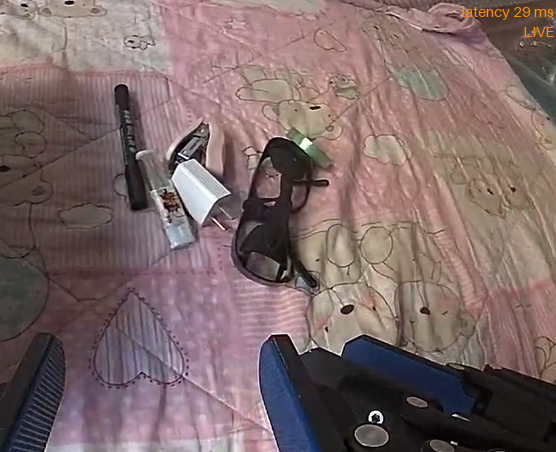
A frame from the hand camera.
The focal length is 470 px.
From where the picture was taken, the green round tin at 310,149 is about 0.408 m away.
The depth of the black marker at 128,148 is 0.359 m.
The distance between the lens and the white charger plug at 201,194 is 0.342 m.
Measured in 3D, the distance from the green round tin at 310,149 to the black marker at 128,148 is 0.156 m.
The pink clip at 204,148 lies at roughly 0.386 m from the camera.
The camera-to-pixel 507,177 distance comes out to 0.567 m.
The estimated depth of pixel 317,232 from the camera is 0.384 m.
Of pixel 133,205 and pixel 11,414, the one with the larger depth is pixel 133,205.
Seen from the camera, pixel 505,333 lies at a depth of 0.411 m.
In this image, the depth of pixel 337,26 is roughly 0.629 m.
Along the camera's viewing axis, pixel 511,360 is 0.395 m out.
